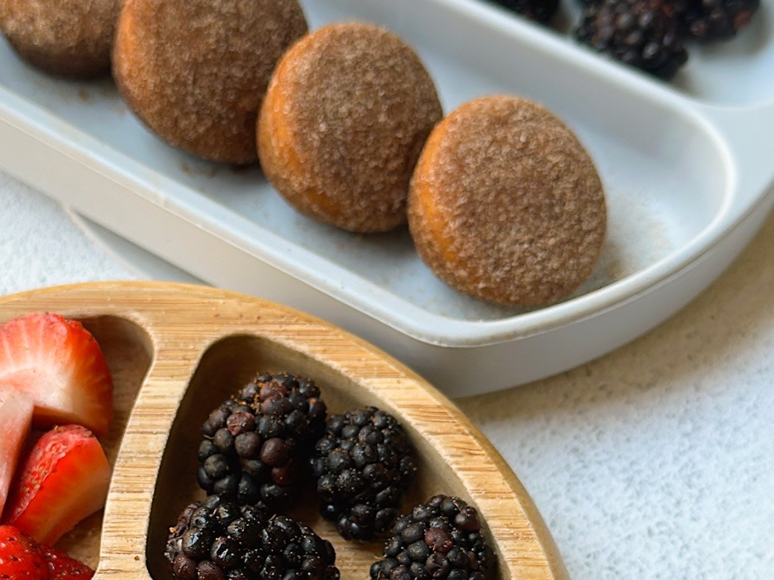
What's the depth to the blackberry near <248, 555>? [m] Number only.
0.273
